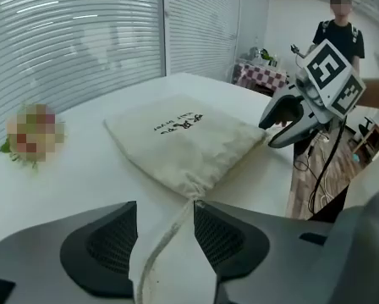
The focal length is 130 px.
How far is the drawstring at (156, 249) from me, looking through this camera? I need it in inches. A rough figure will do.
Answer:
5 in
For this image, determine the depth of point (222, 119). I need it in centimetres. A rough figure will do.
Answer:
31 cm
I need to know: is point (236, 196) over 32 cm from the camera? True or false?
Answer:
False
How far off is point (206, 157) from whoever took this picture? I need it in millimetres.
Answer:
220 mm
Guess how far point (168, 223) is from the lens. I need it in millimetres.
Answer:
142 mm
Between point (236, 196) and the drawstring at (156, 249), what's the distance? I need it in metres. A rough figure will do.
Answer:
0.12 m
